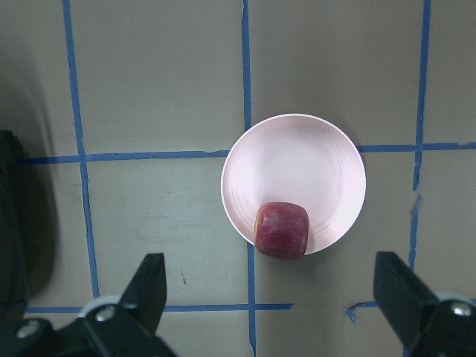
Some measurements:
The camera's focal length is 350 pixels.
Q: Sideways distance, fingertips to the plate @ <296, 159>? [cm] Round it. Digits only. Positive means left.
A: -5
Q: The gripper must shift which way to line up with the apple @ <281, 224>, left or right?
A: right
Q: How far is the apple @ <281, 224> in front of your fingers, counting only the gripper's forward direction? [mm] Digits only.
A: 265
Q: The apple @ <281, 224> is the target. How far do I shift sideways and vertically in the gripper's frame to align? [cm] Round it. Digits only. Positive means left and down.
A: -3, 8
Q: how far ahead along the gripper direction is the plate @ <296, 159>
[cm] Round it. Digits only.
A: 33
